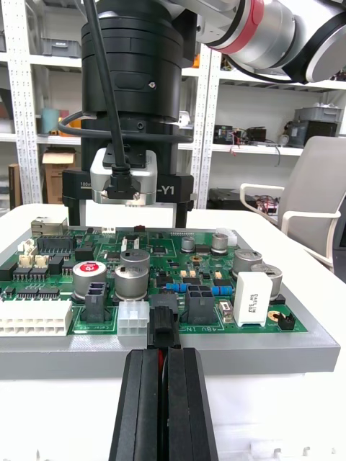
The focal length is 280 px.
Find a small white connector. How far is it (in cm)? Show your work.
Location: (133, 318)
Edge pixels: (133, 301), (133, 335)
Span in the image = 335 - 301 = 34 px
True span ≈ 1.6 cm
Distance = focal length · true span / span in the image = 280 · 1.6 / 34 = 13.2 cm
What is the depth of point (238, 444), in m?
0.153
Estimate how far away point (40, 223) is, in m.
0.241
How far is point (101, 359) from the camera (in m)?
0.130
